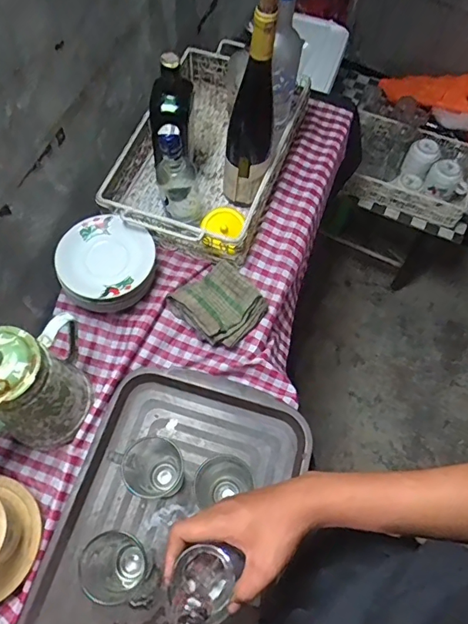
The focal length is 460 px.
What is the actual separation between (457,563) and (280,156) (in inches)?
25.22

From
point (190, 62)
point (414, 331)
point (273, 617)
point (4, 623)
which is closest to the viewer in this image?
point (273, 617)

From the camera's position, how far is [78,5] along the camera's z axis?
1.928ft

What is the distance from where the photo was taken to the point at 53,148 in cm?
63.9

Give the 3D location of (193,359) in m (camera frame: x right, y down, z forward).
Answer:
(-0.064, 0.075, 0.720)

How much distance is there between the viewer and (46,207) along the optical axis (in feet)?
2.18

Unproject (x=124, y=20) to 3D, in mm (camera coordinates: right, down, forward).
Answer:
(-166, -443, 697)

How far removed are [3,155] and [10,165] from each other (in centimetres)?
1.9

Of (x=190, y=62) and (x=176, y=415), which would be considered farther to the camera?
(x=190, y=62)

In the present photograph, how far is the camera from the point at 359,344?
157.0 cm

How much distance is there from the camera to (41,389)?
1.805 feet

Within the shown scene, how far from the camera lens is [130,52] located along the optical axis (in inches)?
29.10

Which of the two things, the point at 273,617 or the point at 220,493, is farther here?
the point at 220,493

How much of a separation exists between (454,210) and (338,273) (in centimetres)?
47.9

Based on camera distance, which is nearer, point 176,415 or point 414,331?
point 176,415

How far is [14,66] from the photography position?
520 mm

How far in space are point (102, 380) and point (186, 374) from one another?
5.30 inches

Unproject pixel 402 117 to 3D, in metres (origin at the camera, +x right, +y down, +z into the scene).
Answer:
(0.466, -0.538, 1.282)

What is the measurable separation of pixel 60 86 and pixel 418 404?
1.38 m

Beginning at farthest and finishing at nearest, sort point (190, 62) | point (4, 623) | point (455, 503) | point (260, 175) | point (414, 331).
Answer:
point (414, 331)
point (190, 62)
point (260, 175)
point (4, 623)
point (455, 503)

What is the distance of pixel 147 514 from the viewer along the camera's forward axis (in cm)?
63.6

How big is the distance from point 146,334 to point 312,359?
0.87 metres

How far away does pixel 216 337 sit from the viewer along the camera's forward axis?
0.69 m
